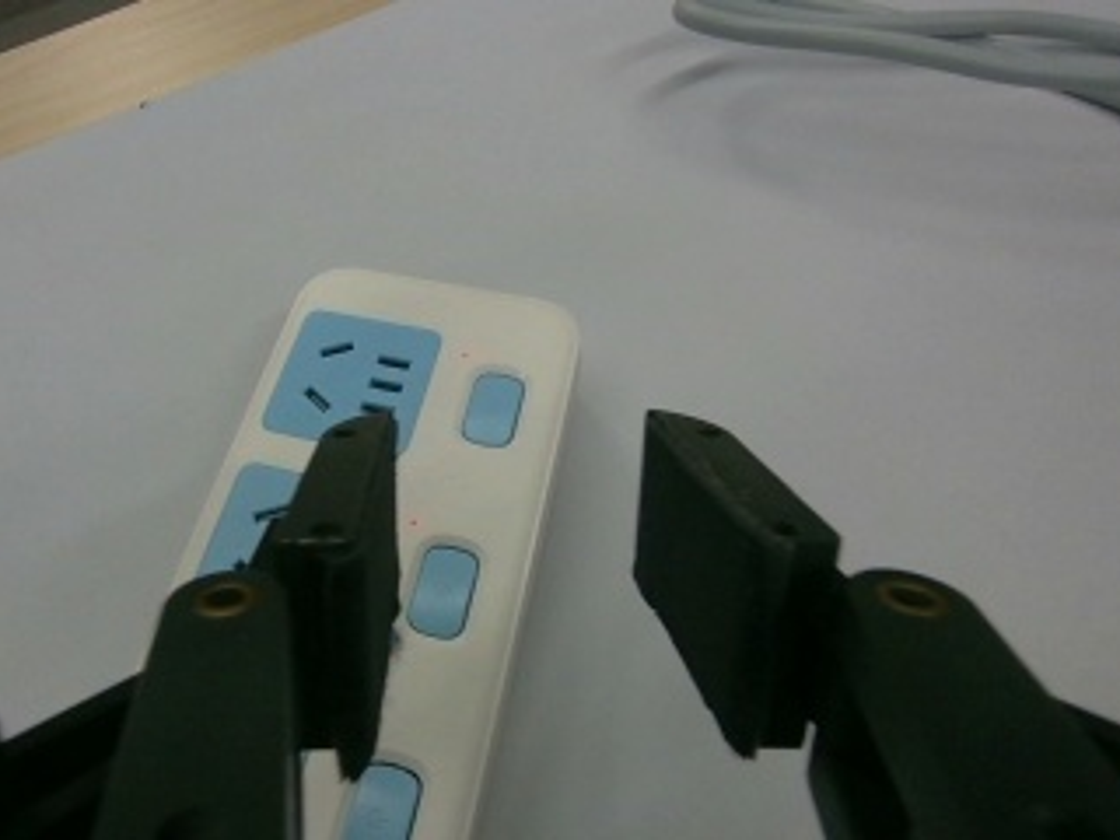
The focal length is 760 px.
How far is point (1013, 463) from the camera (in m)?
0.186
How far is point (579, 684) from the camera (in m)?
0.168
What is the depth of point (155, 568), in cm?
18.8
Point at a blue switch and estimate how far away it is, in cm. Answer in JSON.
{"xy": [449, 568], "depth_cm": 15.2}
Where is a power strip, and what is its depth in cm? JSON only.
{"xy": [428, 351], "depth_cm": 17.7}
